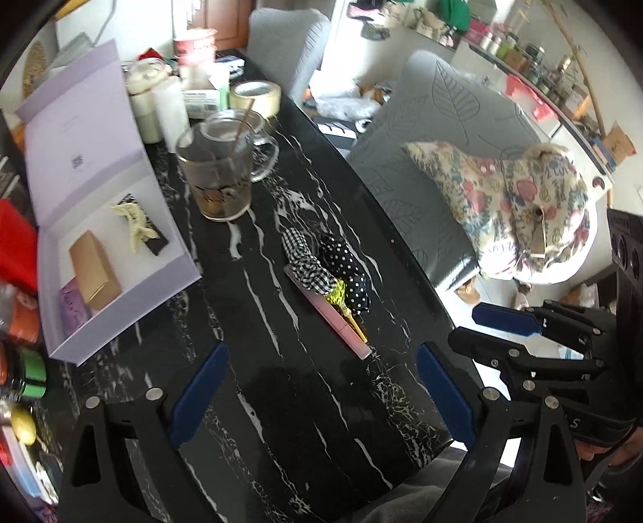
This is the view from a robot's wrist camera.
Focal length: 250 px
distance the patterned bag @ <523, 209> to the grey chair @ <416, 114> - 11.4 inches.
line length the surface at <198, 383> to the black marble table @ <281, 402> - 6.8 inches.
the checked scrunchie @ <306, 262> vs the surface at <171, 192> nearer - The checked scrunchie @ <306, 262>.
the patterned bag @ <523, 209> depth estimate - 10.4 inches.
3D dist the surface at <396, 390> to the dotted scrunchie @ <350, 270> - 5.8 inches.
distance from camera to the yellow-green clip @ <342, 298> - 10.4 inches.
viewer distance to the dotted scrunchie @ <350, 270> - 10.7 inches.
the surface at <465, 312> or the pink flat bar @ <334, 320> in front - The pink flat bar @ <334, 320>.
